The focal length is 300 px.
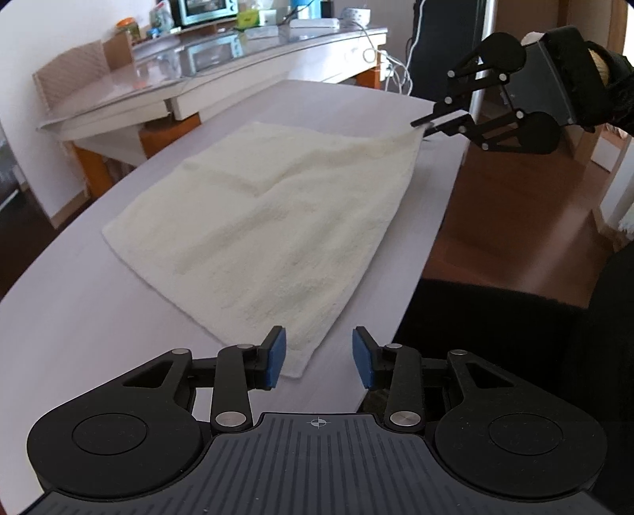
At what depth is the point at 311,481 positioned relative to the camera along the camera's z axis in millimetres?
42

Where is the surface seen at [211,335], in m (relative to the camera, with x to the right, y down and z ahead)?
(-0.073, 0.050, 0.188)

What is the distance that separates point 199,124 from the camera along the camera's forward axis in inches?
16.94

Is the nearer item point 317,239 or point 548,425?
point 548,425

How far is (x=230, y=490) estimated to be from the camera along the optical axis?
38mm

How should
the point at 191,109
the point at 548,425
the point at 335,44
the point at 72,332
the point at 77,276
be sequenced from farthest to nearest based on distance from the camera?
the point at 335,44
the point at 191,109
the point at 77,276
the point at 72,332
the point at 548,425

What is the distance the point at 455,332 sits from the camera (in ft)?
1.178

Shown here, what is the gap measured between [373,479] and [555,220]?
5.847ft

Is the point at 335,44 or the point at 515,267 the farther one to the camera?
the point at 515,267

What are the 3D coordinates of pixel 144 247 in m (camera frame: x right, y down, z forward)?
(-0.165, -0.014, 0.247)

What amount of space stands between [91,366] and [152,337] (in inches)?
2.44

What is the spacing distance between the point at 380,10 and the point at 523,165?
1333mm

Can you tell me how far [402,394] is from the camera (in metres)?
0.072

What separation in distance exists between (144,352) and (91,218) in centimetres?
22.6

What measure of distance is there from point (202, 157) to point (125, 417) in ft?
1.180

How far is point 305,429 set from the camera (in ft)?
0.183

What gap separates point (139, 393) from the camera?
6.1 centimetres

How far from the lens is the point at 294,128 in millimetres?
383

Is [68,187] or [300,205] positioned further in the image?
[68,187]

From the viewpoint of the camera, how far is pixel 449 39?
83.5 cm

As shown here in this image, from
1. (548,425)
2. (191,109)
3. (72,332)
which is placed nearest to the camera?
(548,425)

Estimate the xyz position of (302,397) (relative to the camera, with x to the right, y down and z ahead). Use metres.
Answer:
(-0.009, 0.079, 0.161)

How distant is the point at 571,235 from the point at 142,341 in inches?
70.83
